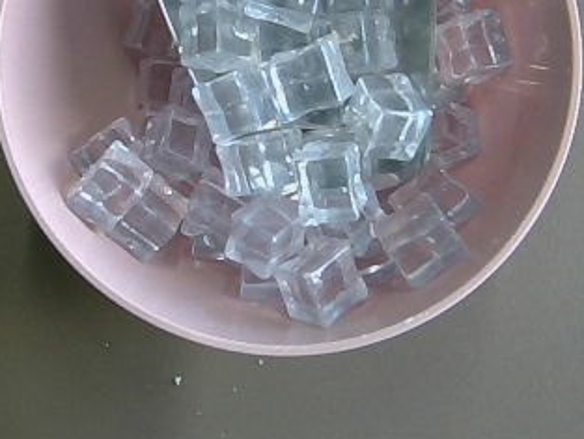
1. Which is nearer to the camera, would you say: the point at x=418, y=120 or the point at x=484, y=400?
The point at x=418, y=120.
2. I want to know how far the point at x=474, y=193 is from the camera.
346 mm.
3. Am I right that the point at x=34, y=165 is closer to the camera than the point at x=581, y=352, or not? Write 1 for yes and 0 for no.
1
4. Any idea how far the point at x=474, y=193 is from the point at x=424, y=159?
41 mm.
5. Length of the straight line joining the point at x=581, y=352 and the point at x=355, y=56?
185 mm.
6. Could you estimate how far the point at x=355, y=56 is from the camera?
311 mm.
7. I want to know how far the point at x=424, y=159 is from the camera.
315 mm.
8. The point at x=34, y=165 and the point at x=418, y=120: distance?
140 mm.
